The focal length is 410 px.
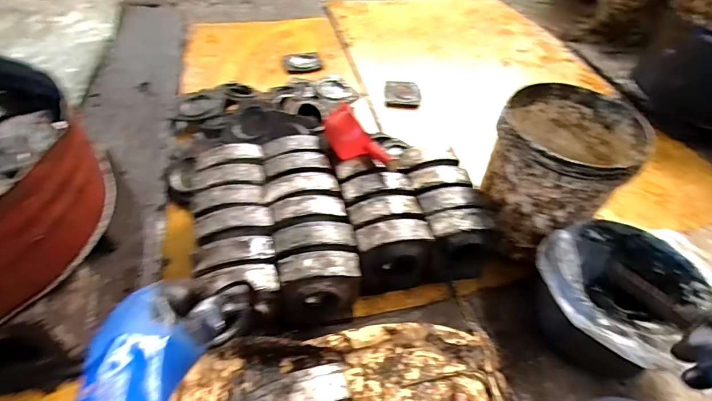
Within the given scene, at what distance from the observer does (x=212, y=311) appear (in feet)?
1.334

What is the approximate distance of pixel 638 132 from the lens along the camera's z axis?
2.830 ft

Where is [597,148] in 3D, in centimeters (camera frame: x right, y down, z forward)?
(56.5, -12.1, 95.3)

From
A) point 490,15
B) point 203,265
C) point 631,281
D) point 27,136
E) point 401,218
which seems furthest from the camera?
point 490,15

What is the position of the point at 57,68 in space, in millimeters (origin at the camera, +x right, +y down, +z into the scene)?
(-976, -433, 1331)

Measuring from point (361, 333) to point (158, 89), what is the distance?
1.086 m

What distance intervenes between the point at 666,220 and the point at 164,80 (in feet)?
5.271

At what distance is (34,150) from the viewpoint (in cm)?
63.2

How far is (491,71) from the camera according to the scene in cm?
154.9

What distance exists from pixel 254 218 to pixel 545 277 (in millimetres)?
604

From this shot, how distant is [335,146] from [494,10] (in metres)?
1.276

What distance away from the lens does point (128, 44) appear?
4.928ft

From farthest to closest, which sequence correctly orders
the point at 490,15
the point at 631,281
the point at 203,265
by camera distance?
the point at 490,15, the point at 203,265, the point at 631,281

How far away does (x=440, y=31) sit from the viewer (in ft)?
5.802

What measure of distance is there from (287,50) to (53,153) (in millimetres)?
1105

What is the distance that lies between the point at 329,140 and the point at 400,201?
257 mm

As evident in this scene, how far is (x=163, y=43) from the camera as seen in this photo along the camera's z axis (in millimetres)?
1547

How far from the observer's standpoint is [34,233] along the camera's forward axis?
24.86 inches

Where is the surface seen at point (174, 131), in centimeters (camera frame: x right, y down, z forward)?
(-57.2, -21.7, 128.0)

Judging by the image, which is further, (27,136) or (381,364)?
(381,364)

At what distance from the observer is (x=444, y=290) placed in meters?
0.946

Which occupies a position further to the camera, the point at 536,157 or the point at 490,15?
the point at 490,15

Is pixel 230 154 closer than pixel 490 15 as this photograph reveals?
Yes
